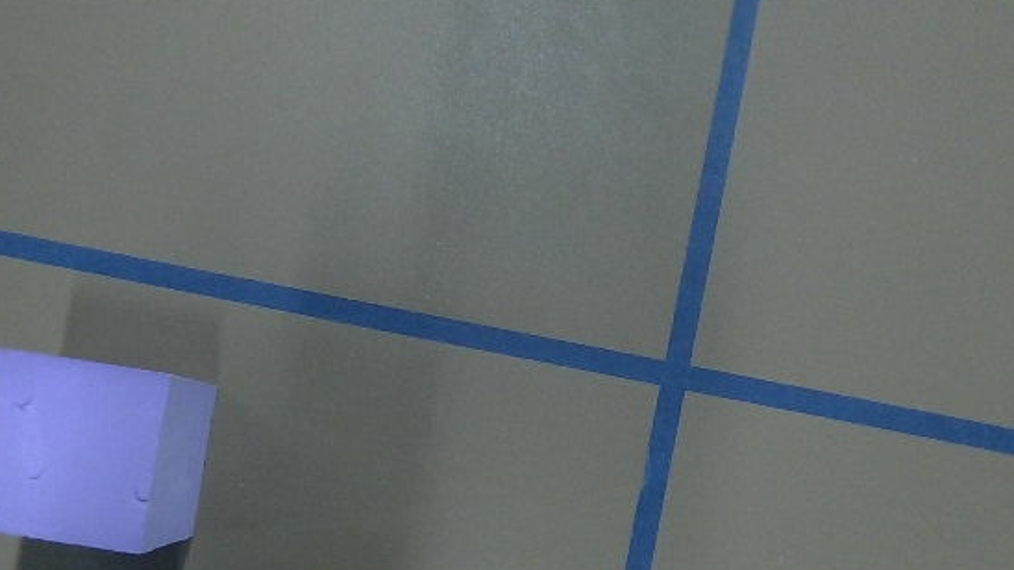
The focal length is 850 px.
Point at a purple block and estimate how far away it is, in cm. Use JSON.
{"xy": [91, 450], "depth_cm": 27.7}
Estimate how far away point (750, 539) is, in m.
0.343
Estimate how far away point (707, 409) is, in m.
0.345
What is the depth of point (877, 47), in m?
0.357
